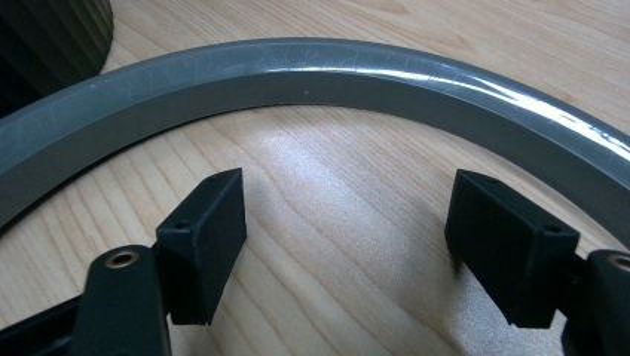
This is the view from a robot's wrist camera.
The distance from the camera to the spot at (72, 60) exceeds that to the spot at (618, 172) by 37 mm.
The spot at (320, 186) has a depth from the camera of 115 mm.
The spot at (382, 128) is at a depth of 127 mm.
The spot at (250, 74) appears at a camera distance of 117 mm.
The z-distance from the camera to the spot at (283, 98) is 128 mm.
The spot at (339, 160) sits 120 mm from the camera.
